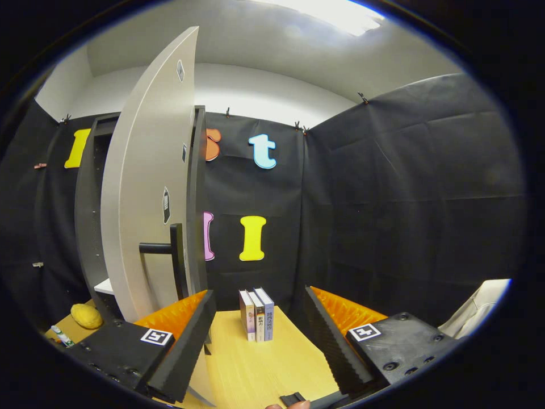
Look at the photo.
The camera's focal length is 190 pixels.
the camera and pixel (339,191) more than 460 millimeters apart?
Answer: yes
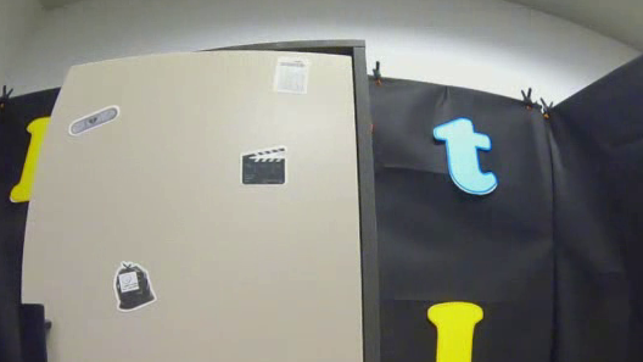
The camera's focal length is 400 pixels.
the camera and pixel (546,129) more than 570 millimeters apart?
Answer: yes
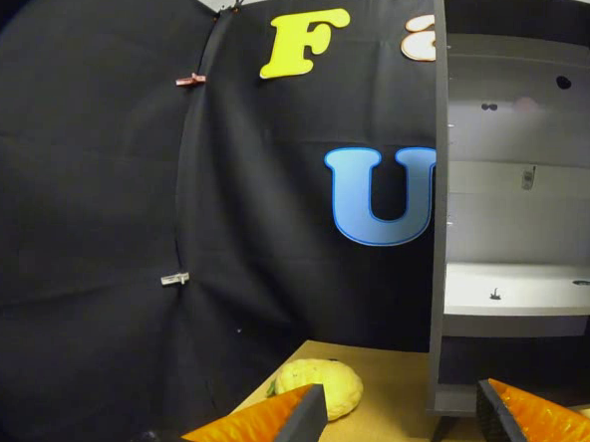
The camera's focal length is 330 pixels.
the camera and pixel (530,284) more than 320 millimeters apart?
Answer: yes
